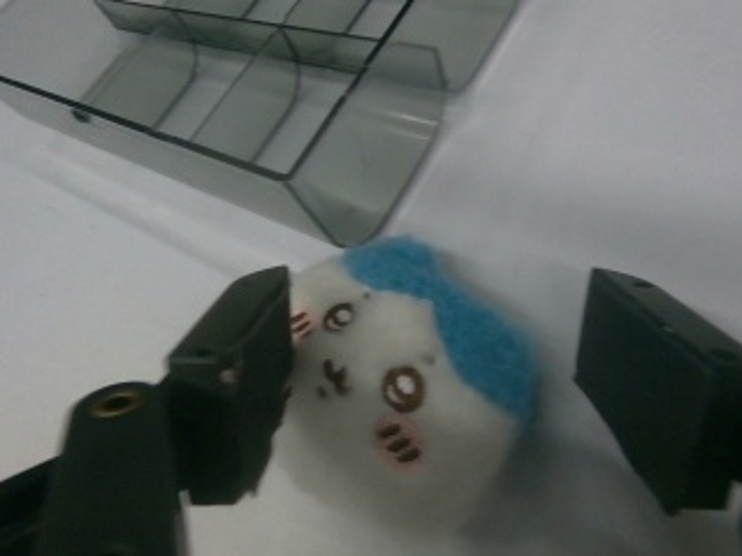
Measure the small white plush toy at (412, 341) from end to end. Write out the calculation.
Actual size: about 6.2 cm
Opposite edges: (395, 525), (422, 243)
Size in pixels = sqrt((422 - 395)^2 + (525 - 243)^2) = 283 px
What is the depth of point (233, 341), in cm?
6.9
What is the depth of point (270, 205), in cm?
14.0
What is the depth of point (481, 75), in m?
0.167
